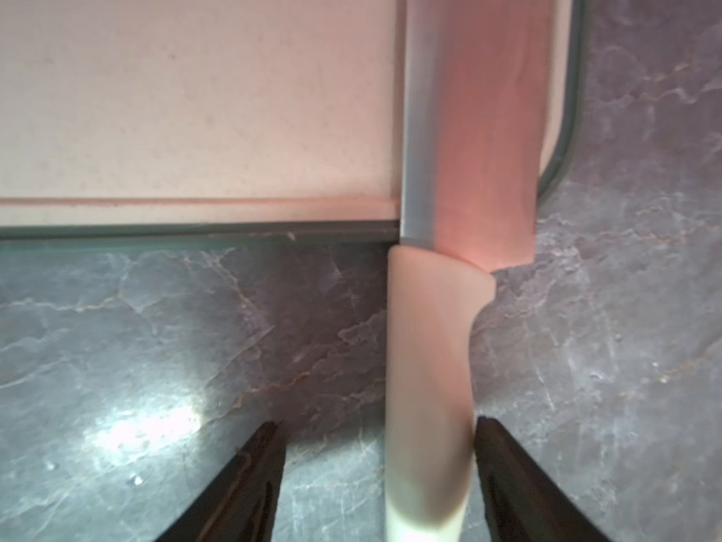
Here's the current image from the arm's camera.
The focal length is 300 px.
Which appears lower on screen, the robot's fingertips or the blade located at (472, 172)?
The robot's fingertips are lower in the image.

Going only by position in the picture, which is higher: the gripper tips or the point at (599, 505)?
In the picture, the gripper tips appear higher than the point at (599, 505).

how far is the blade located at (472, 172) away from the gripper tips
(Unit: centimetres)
About 8.2 centimeters straight-line.

